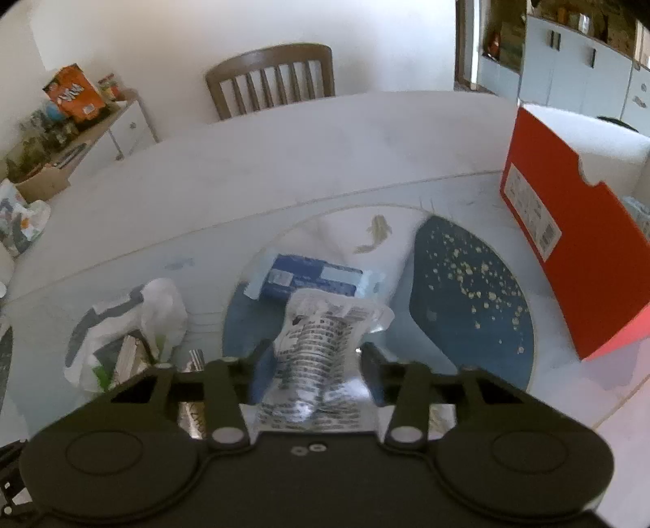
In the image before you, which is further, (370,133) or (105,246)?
(370,133)

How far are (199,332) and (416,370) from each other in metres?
0.19

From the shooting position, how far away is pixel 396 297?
9.00 inches

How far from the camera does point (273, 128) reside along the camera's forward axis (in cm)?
43.1

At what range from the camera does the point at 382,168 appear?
1.083 ft

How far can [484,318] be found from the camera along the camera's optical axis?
206 millimetres

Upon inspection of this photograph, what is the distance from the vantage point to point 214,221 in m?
0.31

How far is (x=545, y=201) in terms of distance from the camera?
20.2 cm

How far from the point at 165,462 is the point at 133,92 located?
4.159 feet

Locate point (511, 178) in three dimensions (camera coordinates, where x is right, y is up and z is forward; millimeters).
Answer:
(198, 102, 253)

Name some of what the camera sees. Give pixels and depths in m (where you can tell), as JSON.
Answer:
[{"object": "blue packet", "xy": [313, 278], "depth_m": 0.231}, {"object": "white printed pouch", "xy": [321, 337]}, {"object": "red box", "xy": [577, 244], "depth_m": 0.168}]

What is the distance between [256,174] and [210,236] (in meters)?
0.11

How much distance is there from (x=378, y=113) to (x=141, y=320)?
437 millimetres

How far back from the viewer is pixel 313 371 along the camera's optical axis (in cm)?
13.2

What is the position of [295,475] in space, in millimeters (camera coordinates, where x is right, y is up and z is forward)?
(-4, -36, 46)

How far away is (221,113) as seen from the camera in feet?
3.17

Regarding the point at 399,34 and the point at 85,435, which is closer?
the point at 85,435

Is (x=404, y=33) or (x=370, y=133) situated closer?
(x=370, y=133)
